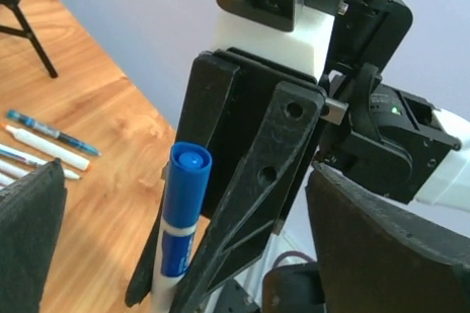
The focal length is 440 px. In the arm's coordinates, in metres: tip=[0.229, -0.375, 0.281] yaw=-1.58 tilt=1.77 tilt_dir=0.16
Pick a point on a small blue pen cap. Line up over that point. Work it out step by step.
Small blue pen cap: at (190, 162)
Going straight down, the gripper lands at: (182, 176)
Gap right in the image ~ 0.002 m
Gap up in the image ~ 0.007 m
Image right, in the arm's axes = (cos(yaw), sin(yaw)) = (cos(-1.58), sin(-1.58)) = (-0.009, -1.000)
Image up, in the arm's axes = (-sin(yaw), cos(yaw)) = (1.000, -0.009)
Move = gap right * image right + gap up * image up = 0.002 * (-0.009, -1.000) + 0.007 * (1.000, -0.009) = (0.007, -0.002) m
Target = tip + move = (0.229, -0.375) + (0.007, -0.002) = (0.236, -0.377) m
Distance to move = sqrt(0.007**2 + (-0.002)**2) = 0.007 m
Lined up already (within 0.02 m)? 0.007 < 0.02, so yes
